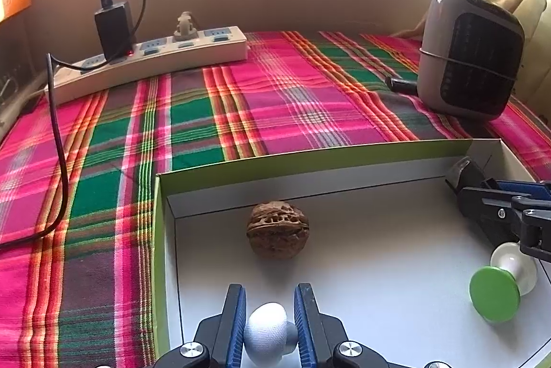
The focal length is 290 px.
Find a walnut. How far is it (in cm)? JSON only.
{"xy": [278, 230], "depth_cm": 13.2}
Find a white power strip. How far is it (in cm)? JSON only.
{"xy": [154, 54], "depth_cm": 27.4}
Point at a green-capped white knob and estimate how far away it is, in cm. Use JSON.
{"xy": [500, 288], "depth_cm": 10.5}
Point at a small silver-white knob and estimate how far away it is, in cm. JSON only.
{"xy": [269, 335], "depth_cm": 9.7}
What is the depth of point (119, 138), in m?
0.213
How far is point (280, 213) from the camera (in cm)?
13.5
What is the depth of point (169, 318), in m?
0.111
